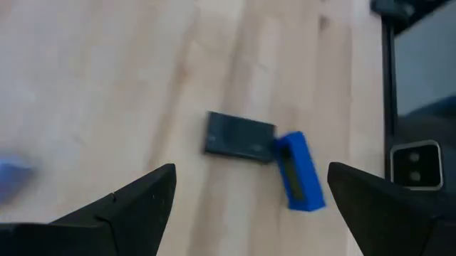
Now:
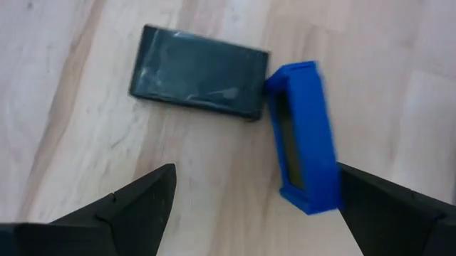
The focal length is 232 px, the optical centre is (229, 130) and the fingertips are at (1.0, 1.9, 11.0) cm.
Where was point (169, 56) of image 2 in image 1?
[224, 129]
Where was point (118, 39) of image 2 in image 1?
[187, 118]
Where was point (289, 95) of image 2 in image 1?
[290, 148]
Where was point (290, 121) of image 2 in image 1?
[291, 162]
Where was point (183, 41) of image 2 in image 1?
[232, 120]
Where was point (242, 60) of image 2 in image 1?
[261, 129]
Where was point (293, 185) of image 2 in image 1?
[295, 198]
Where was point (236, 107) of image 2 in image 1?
[261, 156]
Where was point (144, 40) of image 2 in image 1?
[211, 120]
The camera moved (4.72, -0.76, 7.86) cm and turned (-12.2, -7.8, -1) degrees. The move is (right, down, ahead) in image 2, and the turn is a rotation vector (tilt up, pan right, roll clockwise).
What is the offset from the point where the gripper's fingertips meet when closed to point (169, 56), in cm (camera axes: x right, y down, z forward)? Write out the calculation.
In image 1: (224, 129)
Lens distortion: small
With the camera's turn undone = (224, 129) rotated by (12.2, 7.8, 1) degrees = (257, 79)
Parallax in x = 257 − 169 = 88 px
Pixels from centre = 257 − 229 = 28 px
Depth = (focal length × move right − pixels from centre × move ahead) ÷ parallax = (232 × 4.72 − 28 × 7.86) ÷ 88 = (1095.04 − 220.08) ÷ 88 = 874.96 ÷ 88 = 9.9 cm
Right of the camera = (x − centre x) × depth ÷ focal length = (169 − 229) × 9.9 ÷ 232 = -2.6 cm
Down from the camera = (y − centre y) × depth ÷ focal length = (56 − 130) × 9.9 ÷ 232 = -3.2 cm
Offset = (right, down, depth) − fingertips = (-2.6, -3.2, 9.9) − (1.0, 1.9, 11.0) = (-3.6, -5.1, -1.1) cm
Between the fingers? no
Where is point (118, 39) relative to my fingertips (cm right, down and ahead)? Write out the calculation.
In image 1: (187, 118)
Lens distortion: small
With the camera's turn undone = (187, 118) rotated by (12.2, 7.8, 1) degrees = (219, 67)
Parallax in x = 219 − 118 = 101 px
Pixels from centre = 219 − 229 = -10 px
Depth = (focal length × move right − pixels from centre × move ahead) ÷ parallax = (232 × 4.72 − (-10) × 7.86) ÷ 101 = (1095.04 − (-78.6)) ÷ 101 = 1173.64 ÷ 101 = 11.6 cm
Right of the camera = (x − centre x) × depth ÷ focal length = (118 − 229) × 11.6 ÷ 232 = -5.5 cm
Down from the camera = (y − centre y) × depth ÷ focal length = (39 − 130) × 11.6 ÷ 232 = -4.5 cm
Offset = (right, down, depth) − fingertips = (-5.5, -4.5, 11.6) − (1.0, 1.9, 11.0) = (-6.5, -6.4, 0.6) cm
Between the fingers? no
